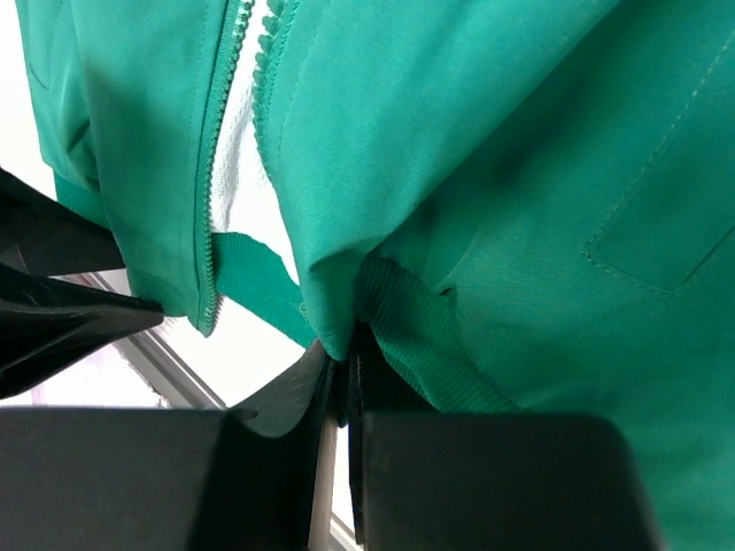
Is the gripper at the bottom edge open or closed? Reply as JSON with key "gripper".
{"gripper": "closed"}
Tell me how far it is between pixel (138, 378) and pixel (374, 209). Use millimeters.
approximately 265 mm
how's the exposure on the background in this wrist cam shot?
very bright, mostly blown out
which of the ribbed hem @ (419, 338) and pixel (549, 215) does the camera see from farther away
the ribbed hem @ (419, 338)
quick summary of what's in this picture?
A dark gripper is pinching the ribbed hem of a green zip-front jacket on a white surface, with another dark gripper at the left edge.
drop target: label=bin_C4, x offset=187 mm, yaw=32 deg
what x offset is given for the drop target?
187 mm
